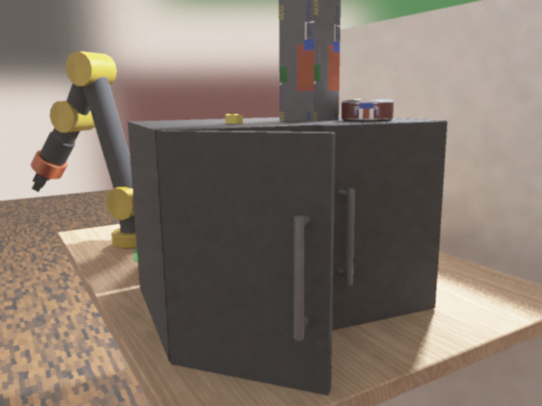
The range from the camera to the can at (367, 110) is 29.9 inches.
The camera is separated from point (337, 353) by 27.6 inches.
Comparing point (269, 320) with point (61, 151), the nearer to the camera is point (269, 320).
